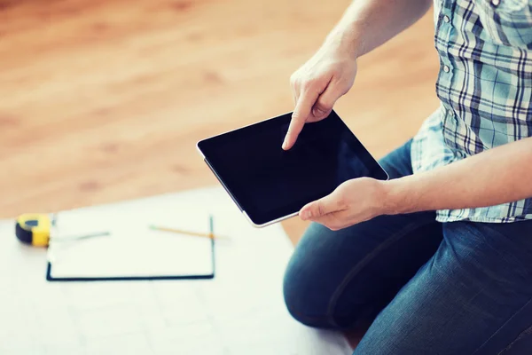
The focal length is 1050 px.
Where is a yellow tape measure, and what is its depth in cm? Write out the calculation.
Position in the image: (34, 229)
Endpoints: (15, 227), (50, 230)
Size in pixels = √((50 - 15)² + (230 - 227)²) = 35 px
Real size ≈ 6.4 cm
Depth = focal length · real size / size in pixels = 1050 · 6.4 / 35 = 192.0 cm
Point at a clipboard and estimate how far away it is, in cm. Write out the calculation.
Position in the image: (131, 252)
Endpoints: (48, 254), (215, 252)
Size in pixels = √((215 - 48)² + (254 - 252)²) = 167 px
Real size ≈ 31.0 cm
Depth = focal length · real size / size in pixels = 1050 · 31.0 / 167 = 194.9 cm
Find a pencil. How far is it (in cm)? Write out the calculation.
Position in the image: (185, 232)
Endpoints: (150, 227), (224, 238)
Size in pixels = √((224 - 150)² + (238 - 227)²) = 75 px
Real size ≈ 14.4 cm
Depth = focal length · real size / size in pixels = 1050 · 14.4 / 75 = 201.6 cm
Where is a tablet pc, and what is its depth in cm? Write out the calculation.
Position in the image: (289, 169)
Endpoints: (213, 171), (372, 157)
Size in pixels = √((372 - 213)² + (171 - 157)²) = 160 px
Real size ≈ 25.8 cm
Depth = focal length · real size / size in pixels = 1050 · 25.8 / 160 = 169.3 cm
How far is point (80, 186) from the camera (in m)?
2.118
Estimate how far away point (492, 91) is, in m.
1.596
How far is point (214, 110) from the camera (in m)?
2.326
